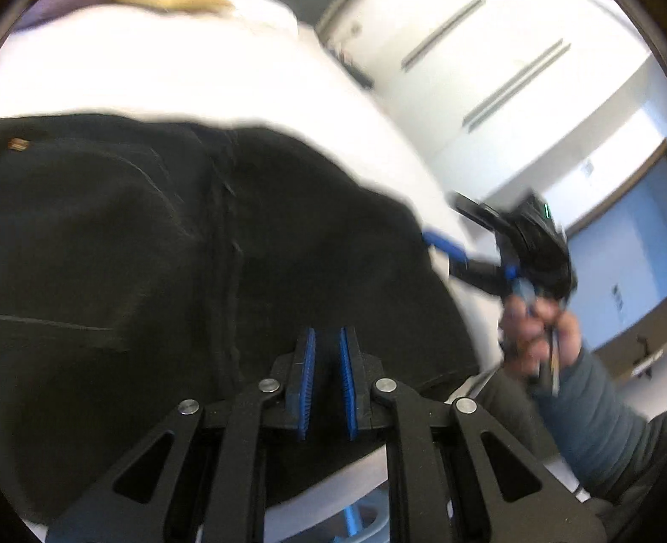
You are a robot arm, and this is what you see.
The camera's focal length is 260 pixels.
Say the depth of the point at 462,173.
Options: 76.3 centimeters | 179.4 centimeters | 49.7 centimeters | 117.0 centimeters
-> 117.0 centimeters
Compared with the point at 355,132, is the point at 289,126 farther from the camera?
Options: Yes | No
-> No
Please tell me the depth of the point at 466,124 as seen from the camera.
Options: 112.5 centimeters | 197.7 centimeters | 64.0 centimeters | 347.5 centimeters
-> 112.5 centimeters
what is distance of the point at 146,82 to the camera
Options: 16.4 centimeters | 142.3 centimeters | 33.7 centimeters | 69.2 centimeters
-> 16.4 centimeters
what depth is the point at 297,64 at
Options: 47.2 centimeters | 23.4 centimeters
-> 47.2 centimeters
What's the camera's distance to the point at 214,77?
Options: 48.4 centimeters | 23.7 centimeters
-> 23.7 centimeters
